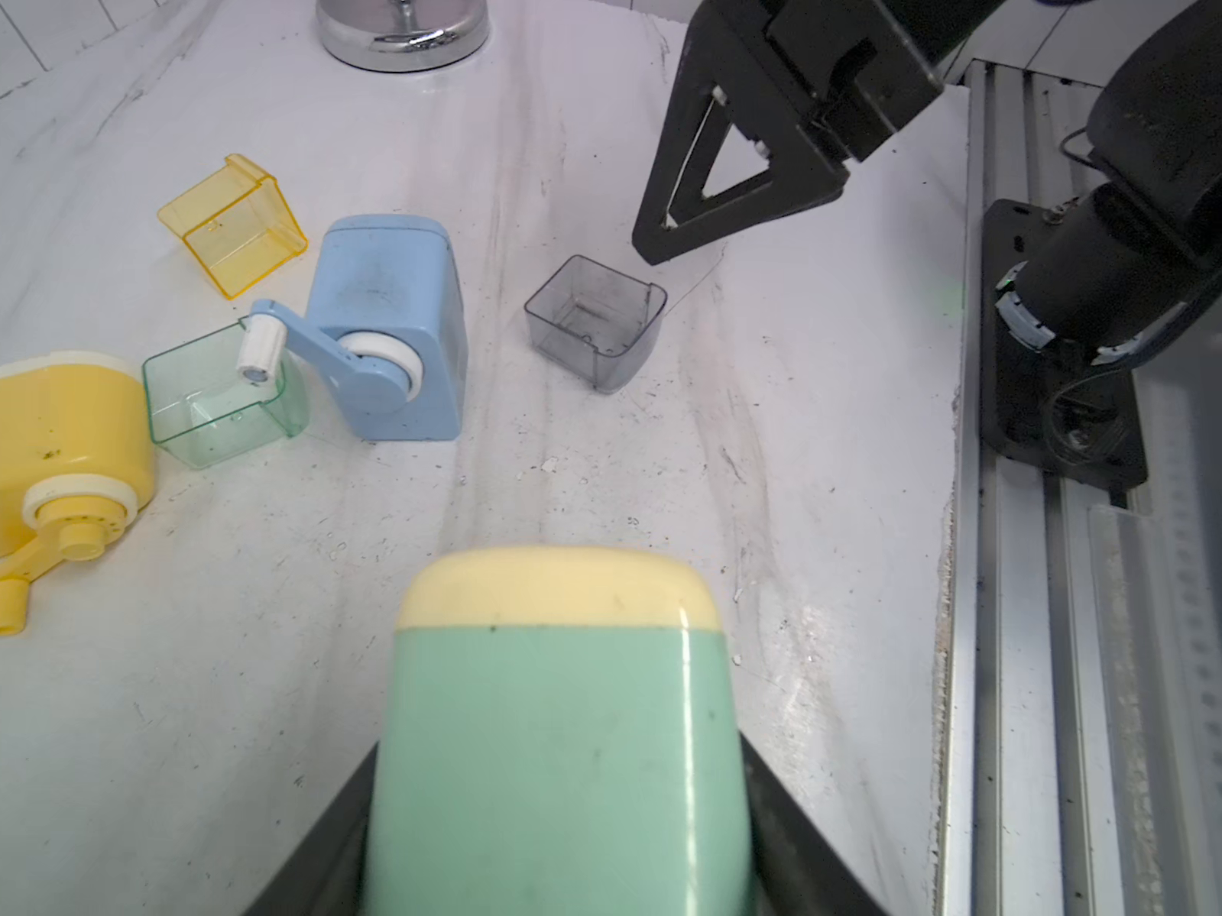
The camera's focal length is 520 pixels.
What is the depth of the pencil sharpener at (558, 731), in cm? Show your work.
True size ≈ 4.8 cm
Opposite edges: (384, 731), (737, 731)
Size in the image = 737 − 384 = 353 px
Depth = focal length × true size ÷ size in the image = 520 × 4.8 ÷ 353 = 7.1 cm
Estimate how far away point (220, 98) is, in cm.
38.6
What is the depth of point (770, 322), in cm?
29.7
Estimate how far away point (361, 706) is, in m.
0.197
